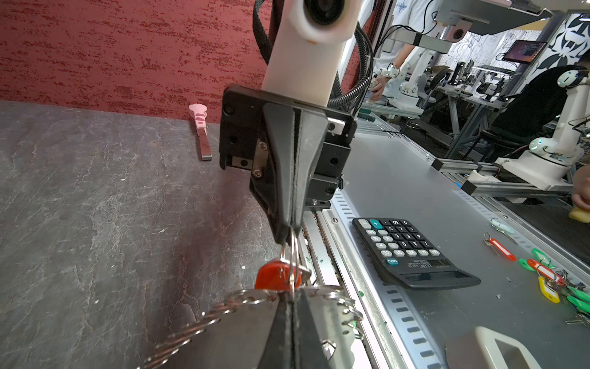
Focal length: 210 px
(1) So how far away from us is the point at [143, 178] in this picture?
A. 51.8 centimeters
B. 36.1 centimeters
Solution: B
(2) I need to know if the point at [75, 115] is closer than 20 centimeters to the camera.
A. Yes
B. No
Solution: B
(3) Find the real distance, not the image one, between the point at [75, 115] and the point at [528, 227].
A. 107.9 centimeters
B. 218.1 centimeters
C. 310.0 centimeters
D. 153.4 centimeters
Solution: A
